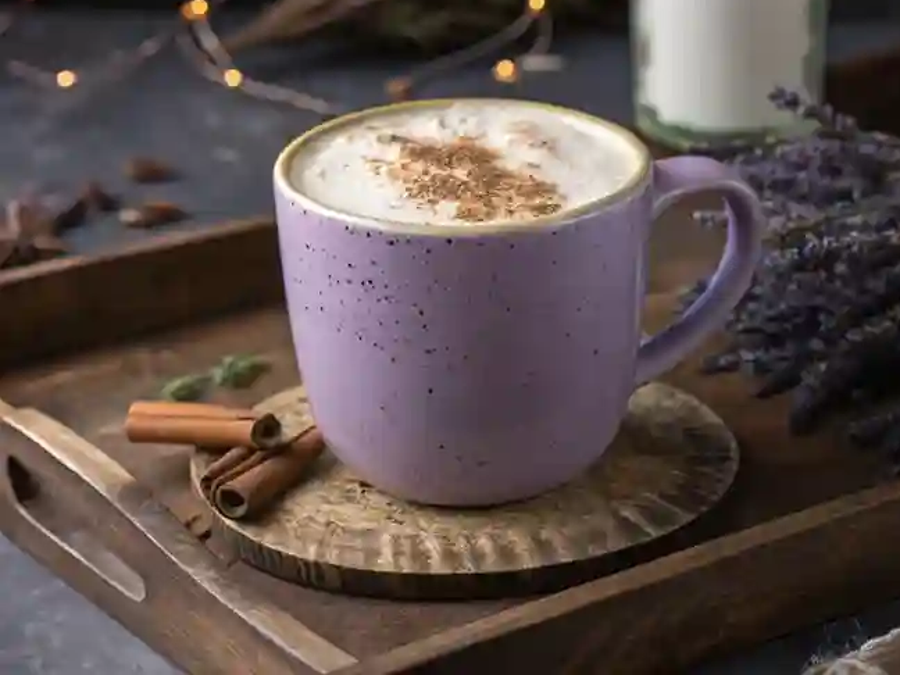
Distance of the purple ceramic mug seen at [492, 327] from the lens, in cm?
70.7
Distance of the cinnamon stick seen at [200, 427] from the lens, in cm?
75.6
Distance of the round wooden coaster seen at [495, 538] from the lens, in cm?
72.5
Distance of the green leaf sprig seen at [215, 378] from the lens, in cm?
81.9
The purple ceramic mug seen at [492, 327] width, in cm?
11.1
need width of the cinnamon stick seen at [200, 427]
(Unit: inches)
0.4
